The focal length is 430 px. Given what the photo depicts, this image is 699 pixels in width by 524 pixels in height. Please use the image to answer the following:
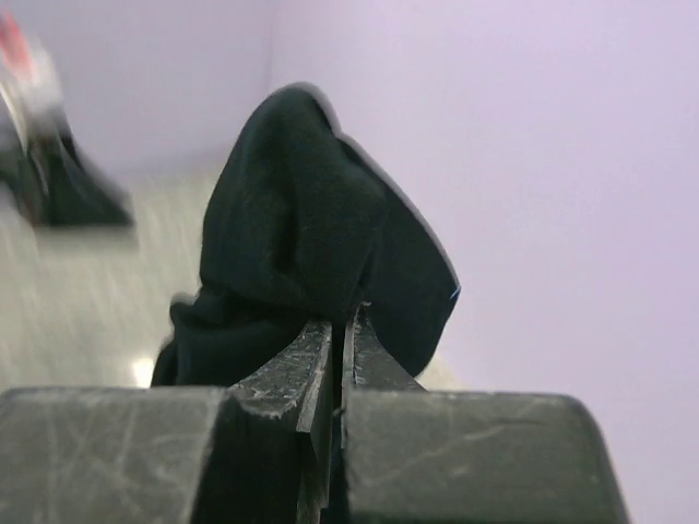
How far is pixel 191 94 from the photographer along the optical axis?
85.4 centimetres

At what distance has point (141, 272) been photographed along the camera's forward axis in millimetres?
744

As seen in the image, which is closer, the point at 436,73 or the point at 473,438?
the point at 473,438

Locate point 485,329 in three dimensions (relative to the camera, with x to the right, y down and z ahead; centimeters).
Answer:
(20.7, 11.3, 69.8)

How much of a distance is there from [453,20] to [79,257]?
2.305 feet

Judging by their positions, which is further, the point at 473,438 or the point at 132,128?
the point at 132,128

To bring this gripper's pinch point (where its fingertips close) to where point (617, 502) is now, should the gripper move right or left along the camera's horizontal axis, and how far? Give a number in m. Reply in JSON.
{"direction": "right", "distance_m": 0.023}

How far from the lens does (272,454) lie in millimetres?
50

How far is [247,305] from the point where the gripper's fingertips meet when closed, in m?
0.032

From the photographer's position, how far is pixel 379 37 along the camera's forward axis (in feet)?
2.201

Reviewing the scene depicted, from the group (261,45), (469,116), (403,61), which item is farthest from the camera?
(261,45)

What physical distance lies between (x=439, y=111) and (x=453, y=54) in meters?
0.080

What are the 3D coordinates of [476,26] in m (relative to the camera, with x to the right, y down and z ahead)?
(0.153, -0.301, 0.550)

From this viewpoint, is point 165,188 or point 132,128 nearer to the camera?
point 132,128

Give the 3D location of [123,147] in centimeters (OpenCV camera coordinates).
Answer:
(-45.9, -21.9, 83.6)

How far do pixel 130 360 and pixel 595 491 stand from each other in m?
0.722

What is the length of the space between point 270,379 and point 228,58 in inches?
35.92

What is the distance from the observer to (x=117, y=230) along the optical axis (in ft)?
1.412

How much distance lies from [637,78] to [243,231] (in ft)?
1.573

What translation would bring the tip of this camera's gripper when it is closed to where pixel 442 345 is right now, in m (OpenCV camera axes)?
(0.160, 0.139, 0.637)

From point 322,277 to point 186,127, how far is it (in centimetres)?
88.9

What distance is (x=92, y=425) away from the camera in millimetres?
32

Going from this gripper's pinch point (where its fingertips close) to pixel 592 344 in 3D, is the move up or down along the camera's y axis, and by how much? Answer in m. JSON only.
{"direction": "down", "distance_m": 0.094}

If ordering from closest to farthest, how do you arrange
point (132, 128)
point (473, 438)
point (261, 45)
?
point (473, 438) < point (132, 128) < point (261, 45)

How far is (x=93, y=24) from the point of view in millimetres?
665

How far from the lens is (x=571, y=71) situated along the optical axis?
48.4 cm

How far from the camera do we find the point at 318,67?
0.797m
